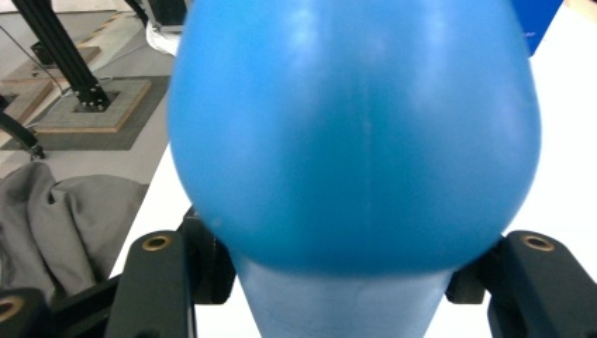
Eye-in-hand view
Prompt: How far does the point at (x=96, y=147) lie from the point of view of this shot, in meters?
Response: 1.317

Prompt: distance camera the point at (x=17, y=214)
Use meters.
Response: 0.327

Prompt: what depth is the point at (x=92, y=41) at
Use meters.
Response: 2.095

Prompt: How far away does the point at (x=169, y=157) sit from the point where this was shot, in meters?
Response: 0.273

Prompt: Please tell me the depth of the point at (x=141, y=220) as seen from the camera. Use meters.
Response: 0.227

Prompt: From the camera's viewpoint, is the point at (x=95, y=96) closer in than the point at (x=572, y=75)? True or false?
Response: False

